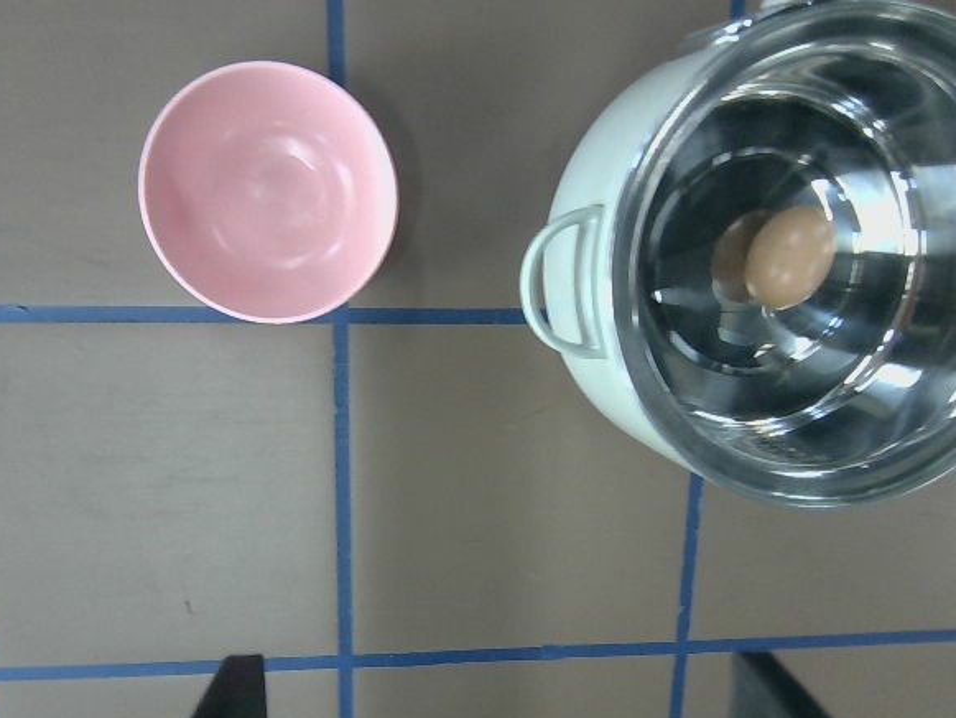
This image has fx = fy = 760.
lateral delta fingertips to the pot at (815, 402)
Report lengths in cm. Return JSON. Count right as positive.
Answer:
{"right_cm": 21.3}
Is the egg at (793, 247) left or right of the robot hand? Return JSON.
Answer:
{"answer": "right"}
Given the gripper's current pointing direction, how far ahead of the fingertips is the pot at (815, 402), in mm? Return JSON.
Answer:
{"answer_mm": 293}
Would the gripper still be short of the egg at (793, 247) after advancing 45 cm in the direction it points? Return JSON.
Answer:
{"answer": false}
